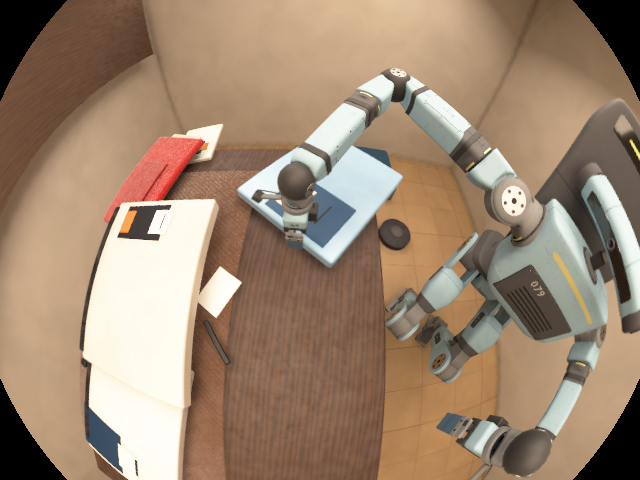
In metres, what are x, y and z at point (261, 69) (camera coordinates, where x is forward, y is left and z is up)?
(1.284, 0.482, 1.405)

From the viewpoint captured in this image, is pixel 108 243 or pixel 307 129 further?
pixel 307 129

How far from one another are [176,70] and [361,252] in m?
2.165

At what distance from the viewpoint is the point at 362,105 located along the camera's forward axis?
0.387m

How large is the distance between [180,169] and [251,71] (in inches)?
49.98

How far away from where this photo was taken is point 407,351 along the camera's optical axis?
1180 mm

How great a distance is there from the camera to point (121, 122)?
0.894 metres

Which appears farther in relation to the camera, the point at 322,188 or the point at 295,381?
the point at 322,188

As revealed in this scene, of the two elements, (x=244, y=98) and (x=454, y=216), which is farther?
(x=454, y=216)

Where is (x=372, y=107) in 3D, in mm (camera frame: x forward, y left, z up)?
(393, -117, 295)

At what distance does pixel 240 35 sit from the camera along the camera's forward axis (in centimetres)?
98.1

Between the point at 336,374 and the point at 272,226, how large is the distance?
0.491 m

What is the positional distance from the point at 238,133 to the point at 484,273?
2289mm

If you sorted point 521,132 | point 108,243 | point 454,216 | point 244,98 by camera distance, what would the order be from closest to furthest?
point 108,243 → point 521,132 → point 244,98 → point 454,216

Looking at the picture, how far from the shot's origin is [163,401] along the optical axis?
30.4cm

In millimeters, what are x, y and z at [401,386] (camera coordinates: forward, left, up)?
(1064, -530, -953)

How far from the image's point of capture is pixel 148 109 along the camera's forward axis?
1.142 metres

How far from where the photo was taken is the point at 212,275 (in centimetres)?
57.2

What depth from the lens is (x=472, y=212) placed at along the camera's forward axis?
175.0 cm

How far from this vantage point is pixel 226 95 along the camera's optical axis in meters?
1.470

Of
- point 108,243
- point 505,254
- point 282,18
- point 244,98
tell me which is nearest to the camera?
point 505,254

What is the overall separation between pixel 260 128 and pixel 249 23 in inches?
41.95

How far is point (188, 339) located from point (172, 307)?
0.090 metres
